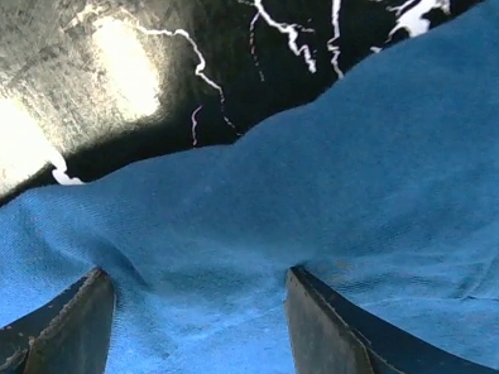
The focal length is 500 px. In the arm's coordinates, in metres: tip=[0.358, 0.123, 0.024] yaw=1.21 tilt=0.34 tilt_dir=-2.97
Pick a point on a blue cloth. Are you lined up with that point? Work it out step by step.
Blue cloth: at (407, 185)
Going straight down, the gripper lands at: (197, 279)
Offset right in the picture ≈ 0.053 m
Offset up in the picture ≈ 0.037 m
Picture right, in the arm's axes = (cos(yaw), sin(yaw)) = (cos(1.21), sin(1.21)) = (0.353, 0.936)
Picture up, in the arm's axes = (-sin(yaw), cos(yaw)) = (-0.936, 0.353)
Move = offset right · picture right + offset up · picture up = 0.053 · (0.353, 0.936) + 0.037 · (-0.936, 0.353) = (-0.016, 0.063) m
New position = tip + move = (0.358, 0.123) + (-0.016, 0.063) = (0.342, 0.186) m
Distance to move = √((-0.016)² + 0.063²) = 0.065 m
Lined up (within 0.02 m)? 0.065 ≥ 0.02, so no
